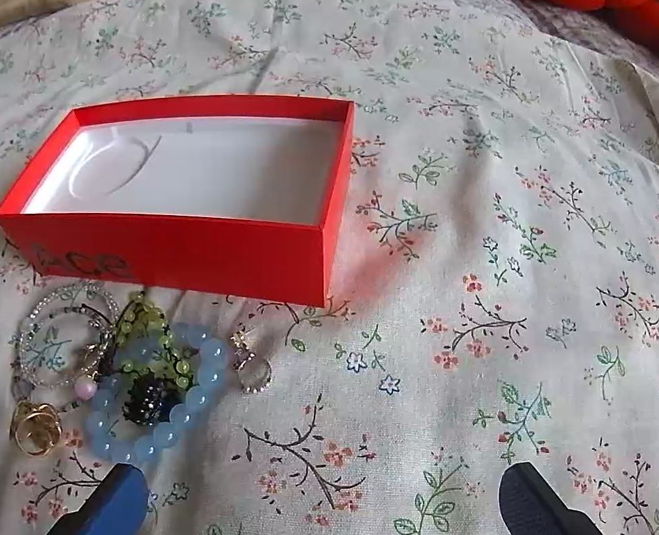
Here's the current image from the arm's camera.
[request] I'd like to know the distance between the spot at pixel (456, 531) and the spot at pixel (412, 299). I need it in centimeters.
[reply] 10.9 cm
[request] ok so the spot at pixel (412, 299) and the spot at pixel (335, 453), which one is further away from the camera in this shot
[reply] the spot at pixel (412, 299)
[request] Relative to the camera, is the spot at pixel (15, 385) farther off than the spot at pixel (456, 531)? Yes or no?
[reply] yes
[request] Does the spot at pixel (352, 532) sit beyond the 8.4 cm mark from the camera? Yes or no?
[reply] yes
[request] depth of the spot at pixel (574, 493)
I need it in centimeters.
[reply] 14.6 cm
